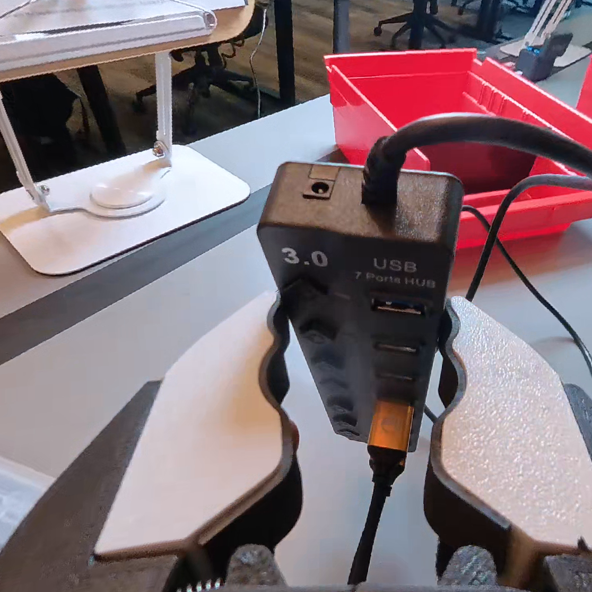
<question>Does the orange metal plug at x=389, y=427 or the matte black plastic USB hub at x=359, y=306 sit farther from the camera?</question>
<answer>orange metal plug</answer>
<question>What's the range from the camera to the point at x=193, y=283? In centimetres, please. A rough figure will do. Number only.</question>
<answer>40</answer>
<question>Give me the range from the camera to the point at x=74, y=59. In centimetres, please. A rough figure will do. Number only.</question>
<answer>37</answer>
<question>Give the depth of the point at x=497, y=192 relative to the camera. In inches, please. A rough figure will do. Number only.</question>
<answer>18</answer>
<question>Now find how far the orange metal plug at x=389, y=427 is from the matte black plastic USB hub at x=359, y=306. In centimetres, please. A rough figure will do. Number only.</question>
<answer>6</answer>
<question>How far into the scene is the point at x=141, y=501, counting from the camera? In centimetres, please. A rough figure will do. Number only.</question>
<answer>7</answer>
